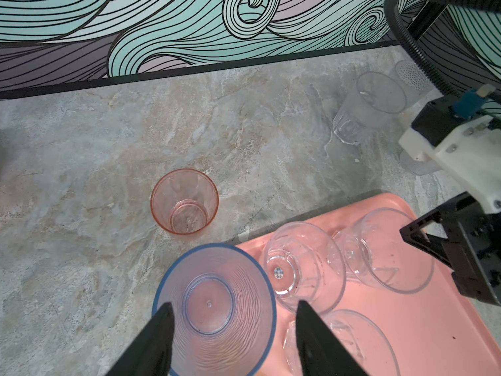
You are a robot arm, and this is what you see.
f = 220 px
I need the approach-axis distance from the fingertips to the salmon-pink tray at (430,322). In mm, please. about 125mm
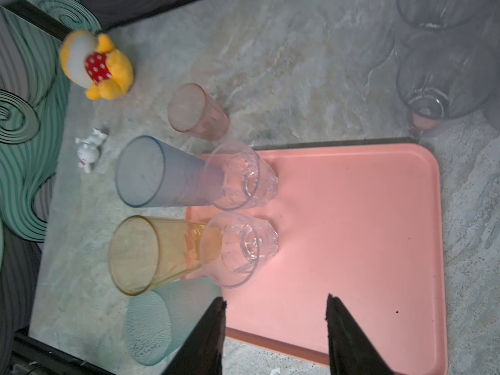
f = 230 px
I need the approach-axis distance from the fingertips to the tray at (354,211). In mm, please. about 198mm
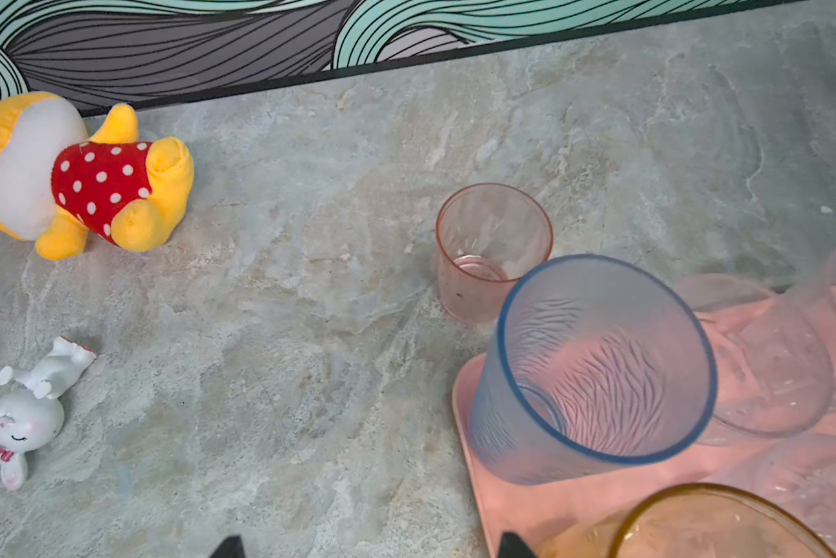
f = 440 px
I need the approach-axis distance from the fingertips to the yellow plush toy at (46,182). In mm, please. about 291mm
